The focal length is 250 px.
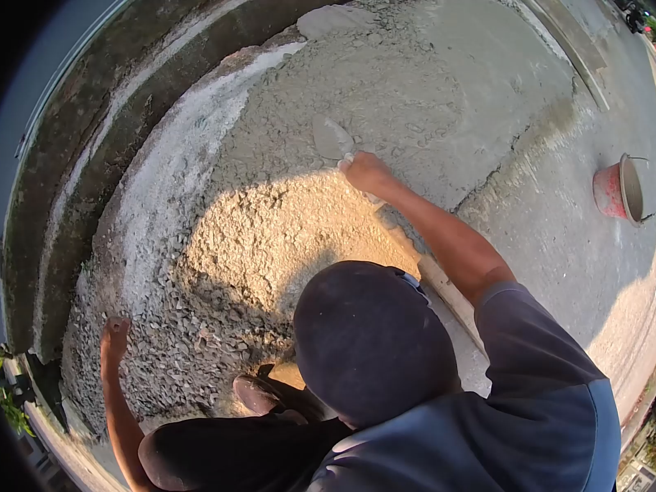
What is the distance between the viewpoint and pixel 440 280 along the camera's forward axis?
0.515m

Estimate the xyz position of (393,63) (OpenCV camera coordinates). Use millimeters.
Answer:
(164, -518, 553)

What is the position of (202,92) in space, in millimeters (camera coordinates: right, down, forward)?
(-413, -485, 617)

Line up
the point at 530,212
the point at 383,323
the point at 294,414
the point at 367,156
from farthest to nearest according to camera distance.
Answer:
the point at 530,212 → the point at 294,414 → the point at 367,156 → the point at 383,323

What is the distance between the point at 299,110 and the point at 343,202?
0.269 m

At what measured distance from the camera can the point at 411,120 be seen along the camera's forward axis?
0.557 m

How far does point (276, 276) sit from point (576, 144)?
1143mm

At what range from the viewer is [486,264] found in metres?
0.314

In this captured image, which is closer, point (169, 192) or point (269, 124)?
point (269, 124)

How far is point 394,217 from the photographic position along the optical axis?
51.5cm

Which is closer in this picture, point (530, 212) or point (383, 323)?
point (383, 323)

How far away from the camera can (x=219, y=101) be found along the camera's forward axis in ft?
2.025

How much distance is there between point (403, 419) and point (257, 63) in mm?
901

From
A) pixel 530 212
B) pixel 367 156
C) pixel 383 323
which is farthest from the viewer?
pixel 530 212

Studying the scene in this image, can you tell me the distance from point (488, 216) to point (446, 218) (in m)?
0.302

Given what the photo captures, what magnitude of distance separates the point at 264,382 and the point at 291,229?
403 millimetres

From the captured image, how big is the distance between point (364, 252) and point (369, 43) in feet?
2.031

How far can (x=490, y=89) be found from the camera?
1.783 feet

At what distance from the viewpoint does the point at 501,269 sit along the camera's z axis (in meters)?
0.310

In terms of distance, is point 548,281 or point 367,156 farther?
point 548,281

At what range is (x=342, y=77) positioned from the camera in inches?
22.13

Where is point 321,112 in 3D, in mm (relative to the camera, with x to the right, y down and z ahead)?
(-25, -328, 561)

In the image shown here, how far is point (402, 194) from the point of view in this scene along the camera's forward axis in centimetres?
40.2
